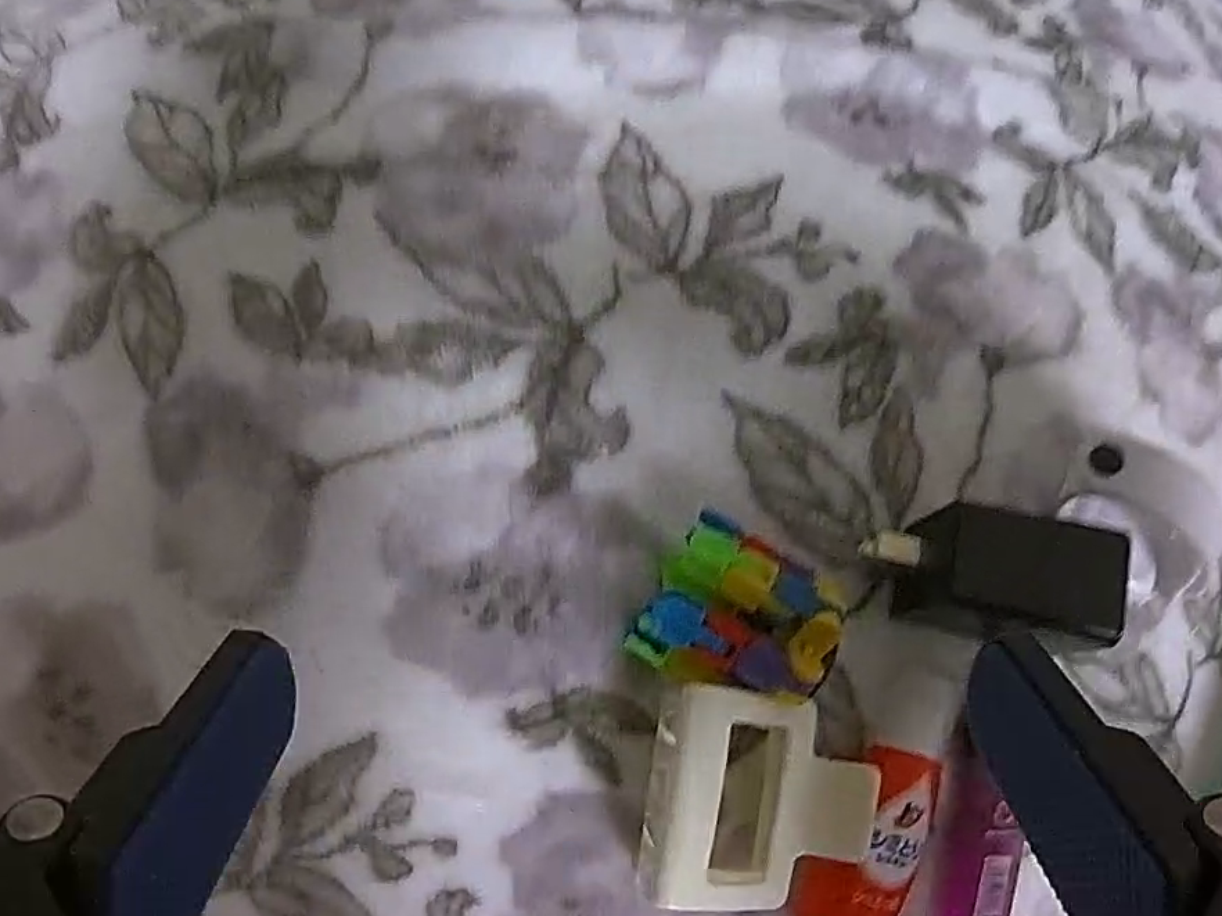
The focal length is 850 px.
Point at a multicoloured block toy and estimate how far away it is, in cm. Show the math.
Position in the image: (740, 610)
Edges: (662, 578), (830, 663)
Span in the image = √((830 - 662)² + (663 - 578)²) = 188 px
Actual span ≈ 4.2 cm
Distance = focal length · actual span / span in the image = 850 · 4.2 / 188 = 19.0 cm
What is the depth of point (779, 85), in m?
0.26
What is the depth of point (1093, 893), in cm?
6.9
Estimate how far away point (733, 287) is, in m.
0.24
